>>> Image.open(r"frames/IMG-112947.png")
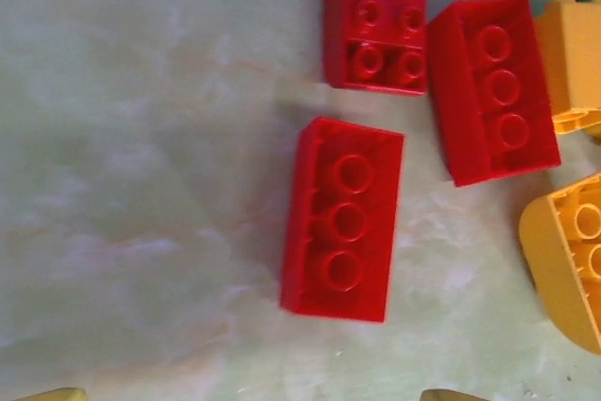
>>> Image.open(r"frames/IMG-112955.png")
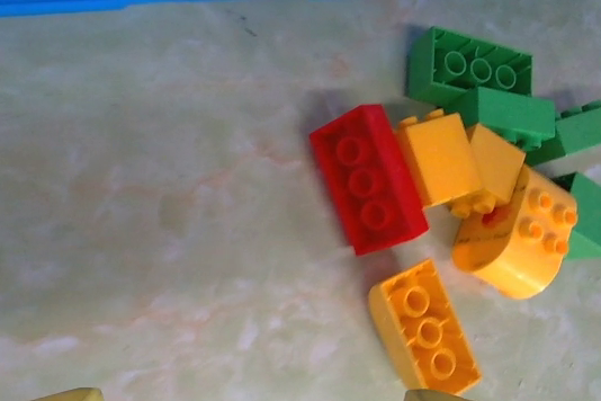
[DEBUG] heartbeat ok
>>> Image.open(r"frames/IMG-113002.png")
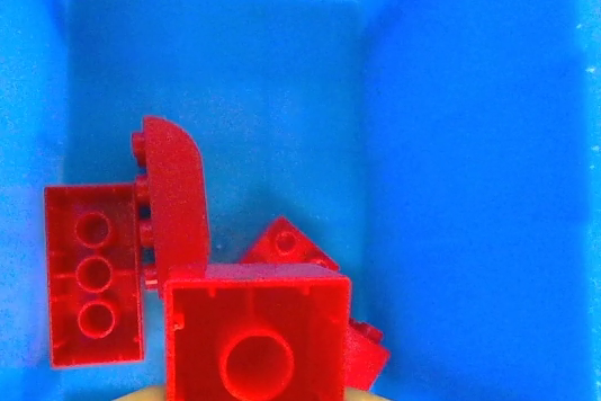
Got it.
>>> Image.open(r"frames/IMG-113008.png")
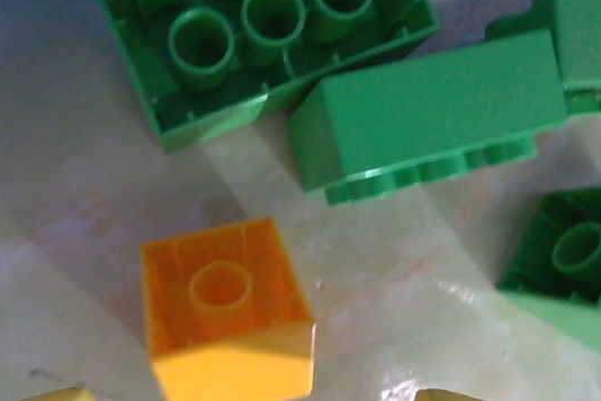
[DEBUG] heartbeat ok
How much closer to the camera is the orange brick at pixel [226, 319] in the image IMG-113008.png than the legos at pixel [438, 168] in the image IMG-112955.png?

11.7 cm

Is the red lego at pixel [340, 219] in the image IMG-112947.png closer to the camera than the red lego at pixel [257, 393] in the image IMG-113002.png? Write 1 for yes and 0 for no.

0

